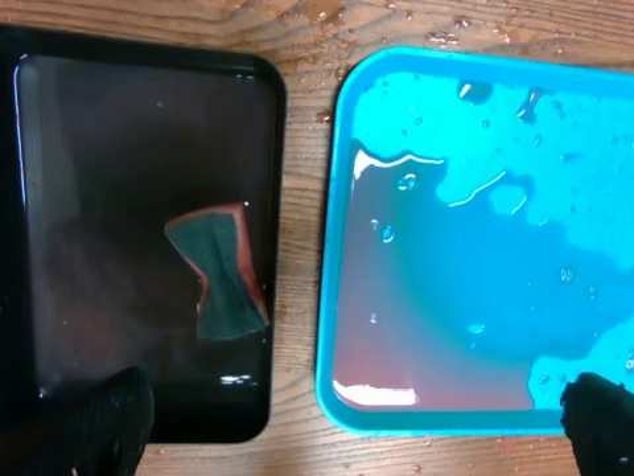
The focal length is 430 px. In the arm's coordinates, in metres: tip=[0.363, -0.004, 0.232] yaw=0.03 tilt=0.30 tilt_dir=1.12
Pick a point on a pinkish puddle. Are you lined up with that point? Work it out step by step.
Pinkish puddle: pixel (386, 357)
Where the gripper would land: (315, 223)
Gap right in the picture ~ 0.057 m
Gap up in the picture ~ -0.113 m
Picture right, in the arm's axes = (cos(yaw), sin(yaw)) = (cos(0.03), sin(0.03)) = (1.000, 0.030)
Picture up, in the arm's axes = (-sin(yaw), cos(yaw)) = (-0.030, 1.000)
Move = gap right * picture right + gap up * picture up = 0.057 * (1.000, 0.030) + (-0.113) * (-0.030, 1.000) = (0.060, -0.111) m
Target = tip + move = (0.363, -0.004) + (0.060, -0.111) = (0.423, -0.115) m
Distance to move = sqrt(0.060**2 + (-0.111)**2) = 0.126 m
Lined up (within 0.02 m)? 0.126 >= 0.02, so no
